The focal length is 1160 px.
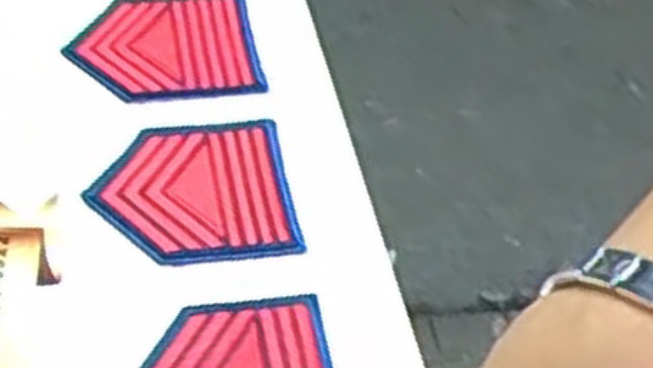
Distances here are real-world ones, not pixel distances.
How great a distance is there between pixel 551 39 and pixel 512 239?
506 millimetres

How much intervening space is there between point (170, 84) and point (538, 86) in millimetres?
1348

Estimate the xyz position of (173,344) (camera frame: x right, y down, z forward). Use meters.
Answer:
(-0.045, 0.047, 0.338)

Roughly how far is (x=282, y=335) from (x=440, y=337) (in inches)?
38.65

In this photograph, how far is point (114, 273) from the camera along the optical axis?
14.38 inches

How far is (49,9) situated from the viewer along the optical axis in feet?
1.51

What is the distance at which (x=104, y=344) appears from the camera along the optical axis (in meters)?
0.34

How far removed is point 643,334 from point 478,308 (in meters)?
1.14

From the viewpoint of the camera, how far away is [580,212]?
57.46 inches

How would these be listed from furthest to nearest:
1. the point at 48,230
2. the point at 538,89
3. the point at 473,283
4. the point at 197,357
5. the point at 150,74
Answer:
the point at 538,89 > the point at 473,283 > the point at 150,74 > the point at 48,230 > the point at 197,357

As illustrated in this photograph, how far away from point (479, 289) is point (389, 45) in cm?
53.4

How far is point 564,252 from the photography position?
4.728ft

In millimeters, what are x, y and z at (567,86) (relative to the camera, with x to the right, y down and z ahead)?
(349, -141, 1724)

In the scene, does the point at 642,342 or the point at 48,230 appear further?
the point at 48,230

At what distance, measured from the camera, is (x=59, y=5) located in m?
0.46

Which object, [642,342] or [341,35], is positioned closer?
[642,342]

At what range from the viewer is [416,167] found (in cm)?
156.2

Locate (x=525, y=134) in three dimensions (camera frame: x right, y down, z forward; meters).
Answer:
(0.271, -0.068, 1.616)

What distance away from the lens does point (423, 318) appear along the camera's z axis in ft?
4.34

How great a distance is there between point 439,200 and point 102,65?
1082mm

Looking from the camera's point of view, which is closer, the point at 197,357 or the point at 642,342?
the point at 642,342

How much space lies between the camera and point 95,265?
366 millimetres

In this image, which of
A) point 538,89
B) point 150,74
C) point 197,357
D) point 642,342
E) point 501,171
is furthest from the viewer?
point 538,89
